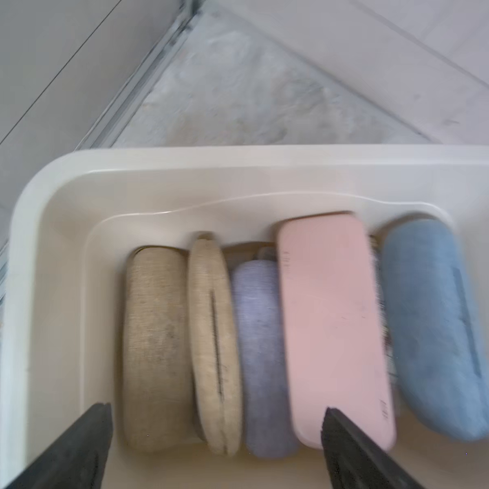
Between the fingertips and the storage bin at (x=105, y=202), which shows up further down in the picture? the fingertips
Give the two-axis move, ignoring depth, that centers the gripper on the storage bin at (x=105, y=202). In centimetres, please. 7.5 centimeters to the left, then 3.7 centimeters up
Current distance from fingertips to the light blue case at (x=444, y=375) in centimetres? 20.1 centimeters
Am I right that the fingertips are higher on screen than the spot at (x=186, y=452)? yes
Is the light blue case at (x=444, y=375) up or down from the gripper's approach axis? down
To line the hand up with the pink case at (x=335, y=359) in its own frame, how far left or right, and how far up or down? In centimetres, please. 8.7 centimeters to the right, then 7.0 centimeters down
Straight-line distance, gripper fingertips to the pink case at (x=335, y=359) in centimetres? 14.3 centimeters
